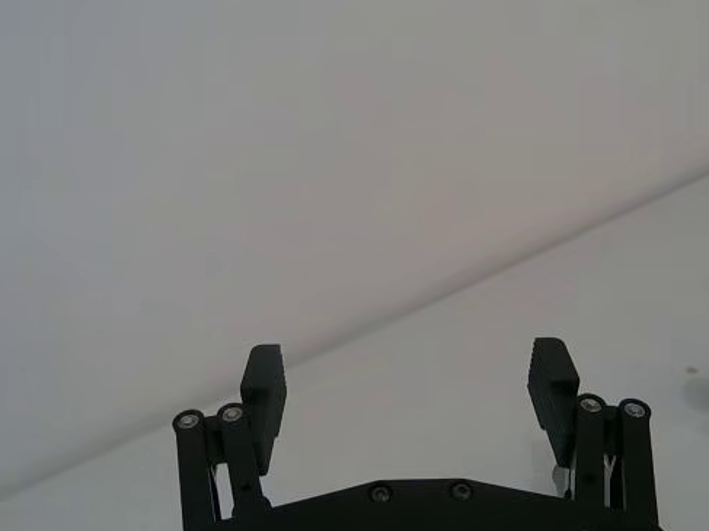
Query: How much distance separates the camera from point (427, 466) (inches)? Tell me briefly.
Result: It's about 10.4in away.
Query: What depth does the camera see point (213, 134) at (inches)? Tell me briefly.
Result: Roughly 11.8in from the viewpoint.
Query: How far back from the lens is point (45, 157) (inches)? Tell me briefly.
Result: Estimated at 10.7in.
